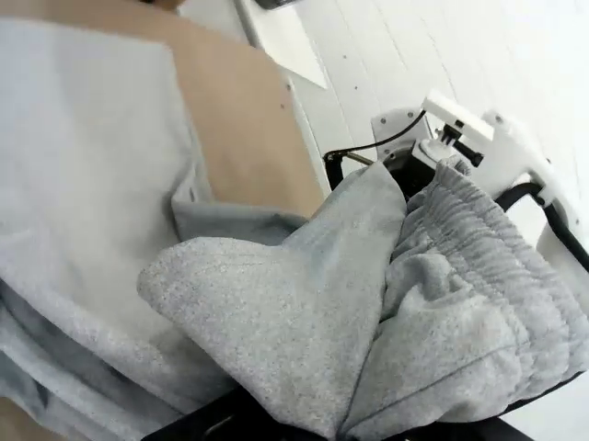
Of point (244, 141) and point (73, 245), the more distant from the viewpoint is point (244, 141).
Point (318, 95) sits 1550mm from the camera.
When point (216, 180) and point (335, 72) are compared by camera distance, the farther is point (335, 72).
From point (318, 95) to point (244, 141) it is 1192mm.
A string stretched from point (37, 419) to point (404, 98) would measure 1670mm.
By my estimate, point (37, 419) is 138mm from the camera.
